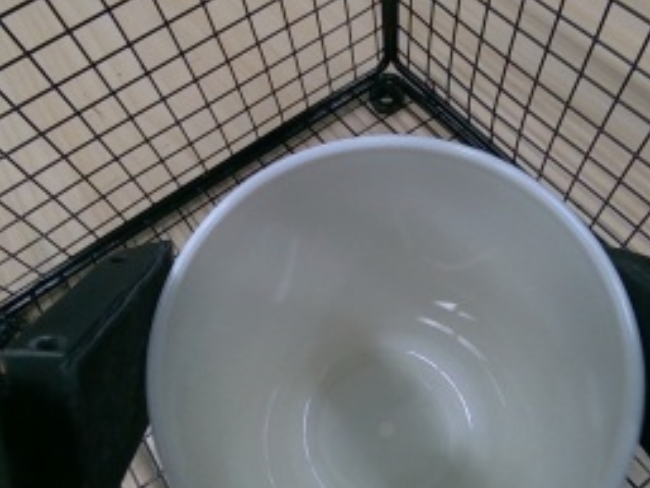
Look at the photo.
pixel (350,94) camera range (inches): 9.6
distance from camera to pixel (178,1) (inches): 11.4
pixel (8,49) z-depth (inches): 11.4
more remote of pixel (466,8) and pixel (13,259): pixel (466,8)
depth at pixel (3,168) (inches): 9.9
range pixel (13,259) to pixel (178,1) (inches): 6.3
